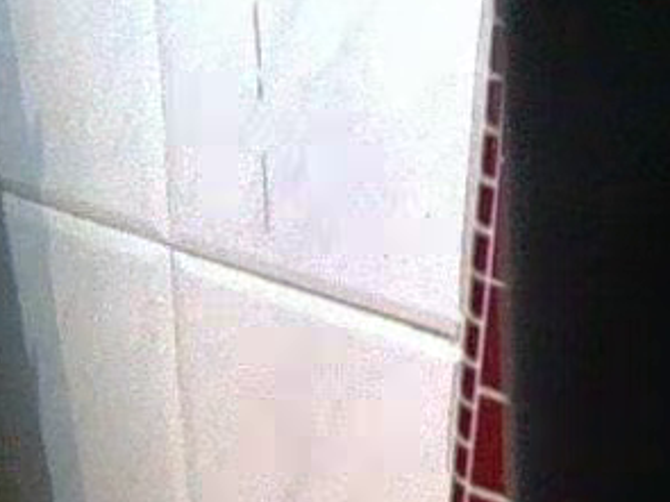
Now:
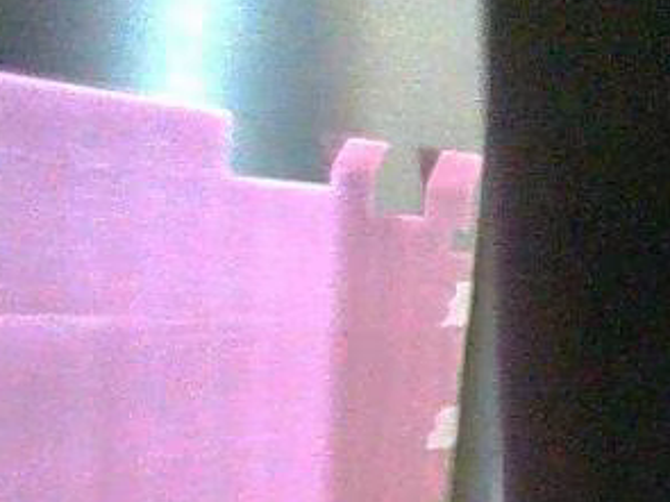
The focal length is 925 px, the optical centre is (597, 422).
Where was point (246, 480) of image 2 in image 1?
out of view
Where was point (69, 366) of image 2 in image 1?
out of view
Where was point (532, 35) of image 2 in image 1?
moved
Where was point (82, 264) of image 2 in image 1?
out of view
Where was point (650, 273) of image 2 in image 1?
moved
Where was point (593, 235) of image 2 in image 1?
moved
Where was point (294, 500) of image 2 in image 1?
out of view
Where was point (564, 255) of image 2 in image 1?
moved
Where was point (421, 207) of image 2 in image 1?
out of view
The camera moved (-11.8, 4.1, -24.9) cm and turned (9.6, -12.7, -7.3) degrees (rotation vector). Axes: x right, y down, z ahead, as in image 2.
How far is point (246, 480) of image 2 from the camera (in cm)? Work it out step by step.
Same point in image 1: out of view, so can't triangulate
Depth ≈ 58.2 cm
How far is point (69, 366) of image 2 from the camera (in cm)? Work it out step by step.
Same point in image 1: out of view, so can't triangulate
Depth ≈ 47.0 cm
